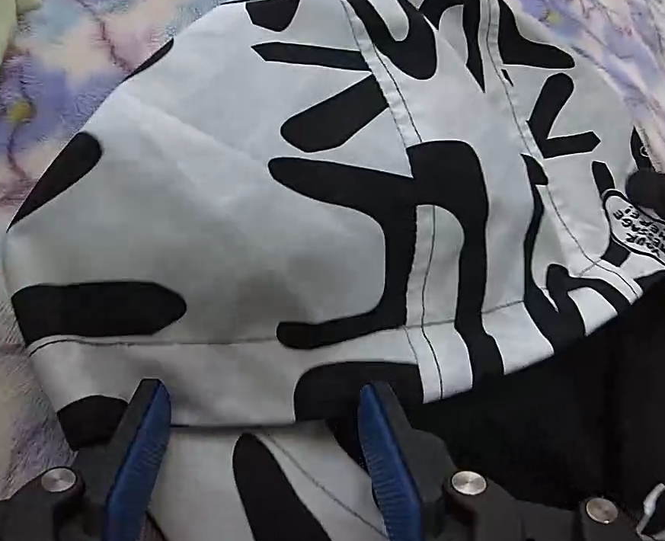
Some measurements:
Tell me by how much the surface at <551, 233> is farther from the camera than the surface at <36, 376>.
6.3 centimetres

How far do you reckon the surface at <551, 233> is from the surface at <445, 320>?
6.7 centimetres

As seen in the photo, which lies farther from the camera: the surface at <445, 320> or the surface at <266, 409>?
the surface at <445, 320>

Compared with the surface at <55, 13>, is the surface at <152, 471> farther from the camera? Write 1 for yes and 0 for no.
0

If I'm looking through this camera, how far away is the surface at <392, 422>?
9.8 centimetres

